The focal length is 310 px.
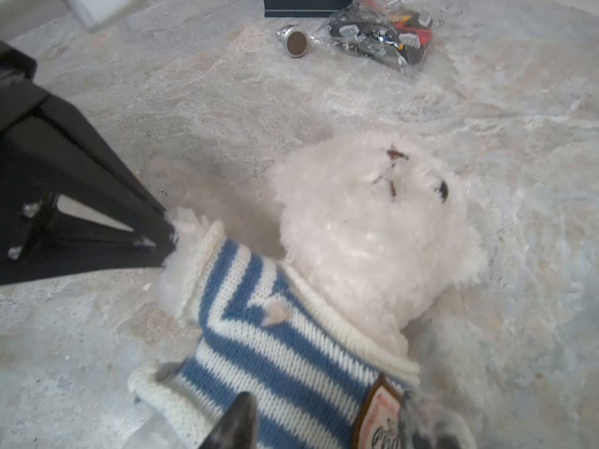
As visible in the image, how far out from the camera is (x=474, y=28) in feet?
1.244

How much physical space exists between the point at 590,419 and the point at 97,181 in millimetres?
295

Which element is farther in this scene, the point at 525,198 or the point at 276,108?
the point at 276,108

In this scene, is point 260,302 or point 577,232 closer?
point 260,302

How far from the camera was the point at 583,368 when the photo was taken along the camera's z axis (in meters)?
0.192

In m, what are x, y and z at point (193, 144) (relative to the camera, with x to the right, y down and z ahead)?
(-0.104, -0.074, 0.321)

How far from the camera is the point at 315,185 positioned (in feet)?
0.602

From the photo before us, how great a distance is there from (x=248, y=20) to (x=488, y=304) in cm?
42.0

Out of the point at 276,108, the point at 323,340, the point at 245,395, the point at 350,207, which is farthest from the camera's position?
the point at 276,108

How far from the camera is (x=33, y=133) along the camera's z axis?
0.116m

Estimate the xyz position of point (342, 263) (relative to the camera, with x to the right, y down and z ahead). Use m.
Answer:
(0.022, 0.019, 0.156)

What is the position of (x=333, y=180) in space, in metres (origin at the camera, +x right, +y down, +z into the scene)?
(0.020, -0.023, 0.178)

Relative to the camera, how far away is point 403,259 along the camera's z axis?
158mm

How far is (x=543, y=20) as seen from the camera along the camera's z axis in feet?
1.239

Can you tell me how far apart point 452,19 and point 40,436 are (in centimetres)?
55.2

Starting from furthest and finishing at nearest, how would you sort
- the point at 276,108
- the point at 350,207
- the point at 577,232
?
the point at 276,108
the point at 577,232
the point at 350,207

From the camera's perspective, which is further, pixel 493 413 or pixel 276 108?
pixel 276 108

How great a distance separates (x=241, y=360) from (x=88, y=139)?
0.360 feet

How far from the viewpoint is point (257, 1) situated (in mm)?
444

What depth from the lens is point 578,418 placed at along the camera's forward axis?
17.9 cm

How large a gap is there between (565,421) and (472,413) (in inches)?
2.26

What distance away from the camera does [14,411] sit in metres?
0.217

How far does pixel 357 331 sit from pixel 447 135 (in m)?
0.238
